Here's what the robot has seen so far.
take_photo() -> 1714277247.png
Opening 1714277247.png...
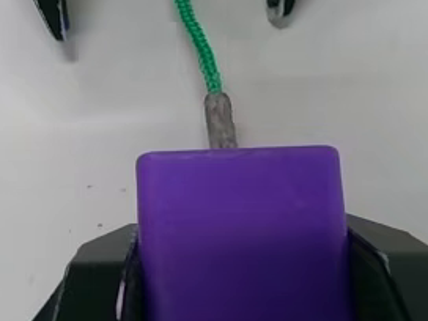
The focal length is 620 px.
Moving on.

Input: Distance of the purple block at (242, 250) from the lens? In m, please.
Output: 0.080 meters
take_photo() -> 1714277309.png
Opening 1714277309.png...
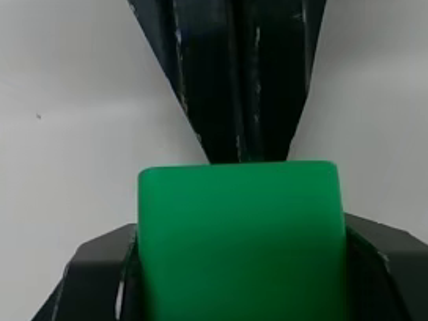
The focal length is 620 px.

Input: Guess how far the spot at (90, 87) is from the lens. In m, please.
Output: 0.118 meters
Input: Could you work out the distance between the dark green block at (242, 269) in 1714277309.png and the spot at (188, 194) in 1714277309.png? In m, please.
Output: 0.012 meters
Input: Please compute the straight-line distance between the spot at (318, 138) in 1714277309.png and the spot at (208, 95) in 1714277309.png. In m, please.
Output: 0.031 meters
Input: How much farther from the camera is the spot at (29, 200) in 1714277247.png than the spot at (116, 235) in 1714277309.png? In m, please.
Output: 0.021 meters
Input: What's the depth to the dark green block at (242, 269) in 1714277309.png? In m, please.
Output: 0.080 meters
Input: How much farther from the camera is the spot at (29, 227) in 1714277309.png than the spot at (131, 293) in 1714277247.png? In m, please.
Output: 0.033 meters
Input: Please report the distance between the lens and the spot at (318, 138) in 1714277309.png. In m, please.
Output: 0.114 meters
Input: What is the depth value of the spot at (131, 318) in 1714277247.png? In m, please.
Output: 0.072 meters
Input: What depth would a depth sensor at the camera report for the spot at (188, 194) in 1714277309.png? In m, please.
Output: 0.083 meters
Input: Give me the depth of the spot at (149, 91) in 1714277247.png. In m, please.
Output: 0.117 meters
